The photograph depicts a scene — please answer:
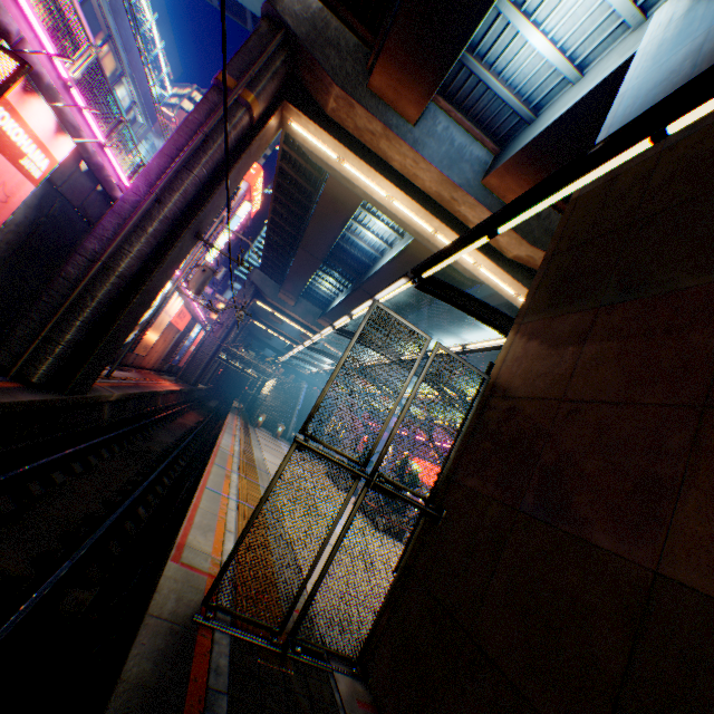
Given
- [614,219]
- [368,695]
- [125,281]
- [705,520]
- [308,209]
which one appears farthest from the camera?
[308,209]

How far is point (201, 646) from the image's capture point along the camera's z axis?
13.2 ft

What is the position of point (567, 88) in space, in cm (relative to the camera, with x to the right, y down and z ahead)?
(654, -834, 1110)

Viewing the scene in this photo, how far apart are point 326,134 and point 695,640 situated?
15745 millimetres

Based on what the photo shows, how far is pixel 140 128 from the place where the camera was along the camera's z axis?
2989 centimetres

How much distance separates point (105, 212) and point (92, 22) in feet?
62.0

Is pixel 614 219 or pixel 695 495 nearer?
pixel 695 495

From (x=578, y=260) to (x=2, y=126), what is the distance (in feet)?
34.8

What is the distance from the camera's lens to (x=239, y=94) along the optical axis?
1163 cm

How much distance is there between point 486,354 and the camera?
28.3m

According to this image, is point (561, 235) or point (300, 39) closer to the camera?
point (561, 235)

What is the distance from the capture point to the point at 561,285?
599cm

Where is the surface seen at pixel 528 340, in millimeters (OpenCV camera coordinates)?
(2856, -270, 5953)

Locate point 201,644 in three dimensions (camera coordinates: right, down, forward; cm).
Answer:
(-177, 327, 407)

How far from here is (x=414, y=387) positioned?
5.74 metres

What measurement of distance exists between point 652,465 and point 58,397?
12.9 meters

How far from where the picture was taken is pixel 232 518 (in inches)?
324

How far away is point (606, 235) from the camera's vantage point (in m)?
5.68

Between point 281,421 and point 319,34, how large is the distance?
33.5 m

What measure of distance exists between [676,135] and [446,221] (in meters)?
9.80

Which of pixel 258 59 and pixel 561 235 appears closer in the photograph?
pixel 561 235

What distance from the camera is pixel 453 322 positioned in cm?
3038

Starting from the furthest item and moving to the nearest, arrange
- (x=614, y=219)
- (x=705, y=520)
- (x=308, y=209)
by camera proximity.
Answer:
(x=308, y=209) → (x=614, y=219) → (x=705, y=520)
